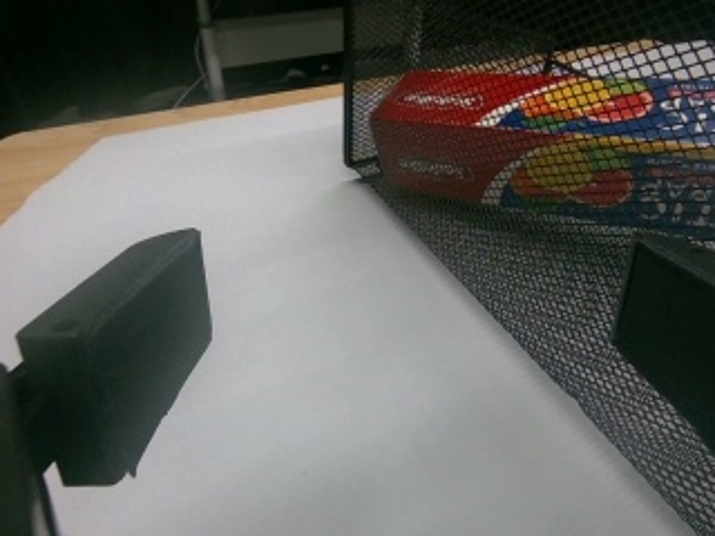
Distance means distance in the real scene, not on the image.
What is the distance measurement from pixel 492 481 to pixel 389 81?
227mm

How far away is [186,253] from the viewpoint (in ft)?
0.28

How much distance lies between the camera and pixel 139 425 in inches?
2.88

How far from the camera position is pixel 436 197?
282 millimetres

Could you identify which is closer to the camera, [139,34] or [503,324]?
[503,324]

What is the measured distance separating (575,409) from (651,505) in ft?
0.14

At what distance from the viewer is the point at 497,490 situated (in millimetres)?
179

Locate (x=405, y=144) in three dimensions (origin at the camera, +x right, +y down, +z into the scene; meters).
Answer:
(0.028, -0.072, 0.282)

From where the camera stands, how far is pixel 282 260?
277 millimetres

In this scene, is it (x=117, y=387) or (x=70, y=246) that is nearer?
(x=117, y=387)

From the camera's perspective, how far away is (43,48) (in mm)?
1448

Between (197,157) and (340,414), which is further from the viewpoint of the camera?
(197,157)

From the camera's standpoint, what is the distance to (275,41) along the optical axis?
1718mm

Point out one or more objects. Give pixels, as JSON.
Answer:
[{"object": "box", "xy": [620, 135]}]

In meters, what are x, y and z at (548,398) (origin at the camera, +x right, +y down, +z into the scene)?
(0.084, 0.058, 0.209)

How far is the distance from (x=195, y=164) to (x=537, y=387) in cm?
27.4

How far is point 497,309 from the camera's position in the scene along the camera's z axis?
0.25 m

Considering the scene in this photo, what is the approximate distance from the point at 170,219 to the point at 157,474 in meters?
0.17
